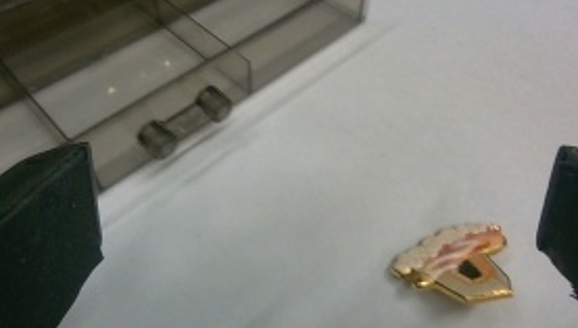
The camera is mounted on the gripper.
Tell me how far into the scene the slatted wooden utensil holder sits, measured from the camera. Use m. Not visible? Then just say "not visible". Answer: not visible
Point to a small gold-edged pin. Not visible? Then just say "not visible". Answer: <453, 264>
